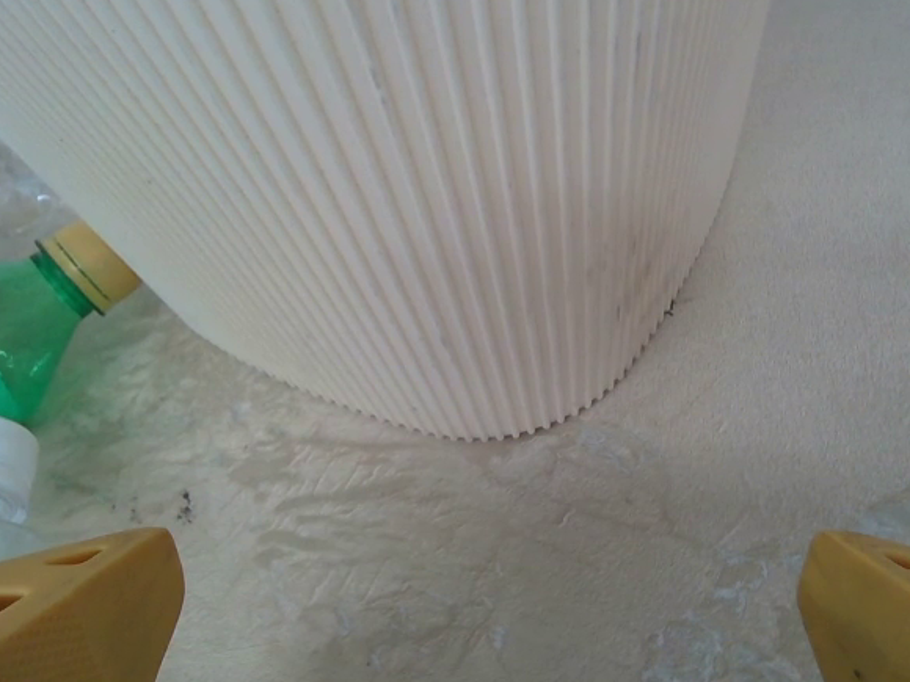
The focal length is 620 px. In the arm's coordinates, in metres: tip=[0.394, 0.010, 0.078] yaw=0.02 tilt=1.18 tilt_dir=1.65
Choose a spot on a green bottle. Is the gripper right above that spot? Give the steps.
Green bottle: pixel (21, 333)
Going straight down, the gripper lands at: (531, 664)
Offset right in the image ~ -0.160 m
Offset up in the image ~ 0.093 m
Image right, in the arm's axes = (cos(yaw), sin(yaw)) = (cos(0.02), sin(0.02)) = (1.000, 0.020)
Image up, in the arm's axes = (-sin(yaw), cos(yaw)) = (-0.020, 1.000)
Move = offset right * image right + offset up * image up = -0.160 * (1.000, 0.020) + 0.093 * (-0.020, 1.000) = (-0.162, 0.090) m
Target = tip + move = (0.394, 0.010) + (-0.162, 0.090) = (0.232, 0.100) m
Distance to move = sqrt((-0.162)**2 + 0.090**2) = 0.185 m
Lined up (within 0.02 m)? 0.185 >= 0.02, so no
